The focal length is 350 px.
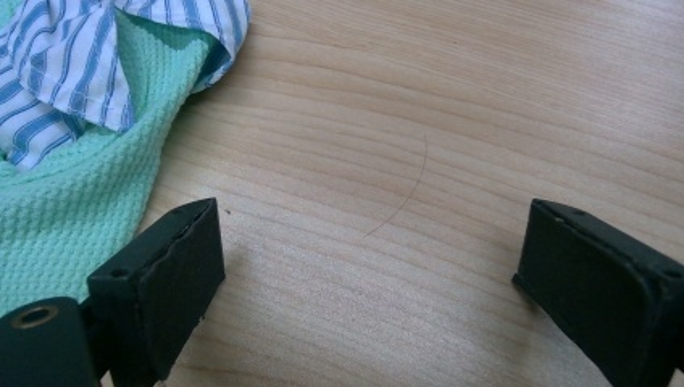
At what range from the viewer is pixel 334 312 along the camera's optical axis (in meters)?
0.093

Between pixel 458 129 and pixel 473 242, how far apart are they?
41 mm

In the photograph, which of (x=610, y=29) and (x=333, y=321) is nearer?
(x=333, y=321)

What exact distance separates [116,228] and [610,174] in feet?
0.504

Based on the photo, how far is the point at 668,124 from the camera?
0.121 meters

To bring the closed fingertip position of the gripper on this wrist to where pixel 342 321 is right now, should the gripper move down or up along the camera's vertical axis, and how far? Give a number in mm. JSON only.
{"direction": "down", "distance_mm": 25}

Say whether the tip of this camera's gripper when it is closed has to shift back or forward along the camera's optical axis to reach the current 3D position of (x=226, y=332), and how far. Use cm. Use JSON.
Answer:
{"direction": "back", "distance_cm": 2.2}

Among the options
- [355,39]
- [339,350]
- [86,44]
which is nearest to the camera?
[339,350]

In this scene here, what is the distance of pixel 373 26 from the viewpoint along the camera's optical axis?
5.77 inches

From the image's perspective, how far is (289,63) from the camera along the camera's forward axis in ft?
0.449

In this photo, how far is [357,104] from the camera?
12.7 centimetres

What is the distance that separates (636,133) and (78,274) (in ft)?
0.595

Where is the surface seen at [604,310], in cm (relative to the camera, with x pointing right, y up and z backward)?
(4.8, -2.1, -6.3)

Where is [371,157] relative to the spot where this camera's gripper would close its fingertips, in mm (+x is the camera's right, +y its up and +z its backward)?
(1, 21, -4)

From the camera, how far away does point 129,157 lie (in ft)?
0.336

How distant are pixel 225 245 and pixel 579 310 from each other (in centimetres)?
8.8

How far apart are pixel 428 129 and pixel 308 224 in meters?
0.053

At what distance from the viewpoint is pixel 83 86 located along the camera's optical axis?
0.349 feet

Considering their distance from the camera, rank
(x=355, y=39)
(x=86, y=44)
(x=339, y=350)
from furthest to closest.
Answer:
(x=355, y=39), (x=86, y=44), (x=339, y=350)

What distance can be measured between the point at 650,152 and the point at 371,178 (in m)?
0.094

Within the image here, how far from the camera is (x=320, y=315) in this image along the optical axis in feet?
0.304

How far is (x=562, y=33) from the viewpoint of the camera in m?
0.144

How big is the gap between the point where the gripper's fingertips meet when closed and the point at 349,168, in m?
0.018

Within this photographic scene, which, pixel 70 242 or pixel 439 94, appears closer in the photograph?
pixel 70 242

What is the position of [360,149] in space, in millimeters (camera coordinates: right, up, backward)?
(7, 15, -118)

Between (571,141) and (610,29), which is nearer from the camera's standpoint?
(571,141)

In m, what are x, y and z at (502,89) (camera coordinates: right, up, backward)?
(0.060, 0.039, -0.130)
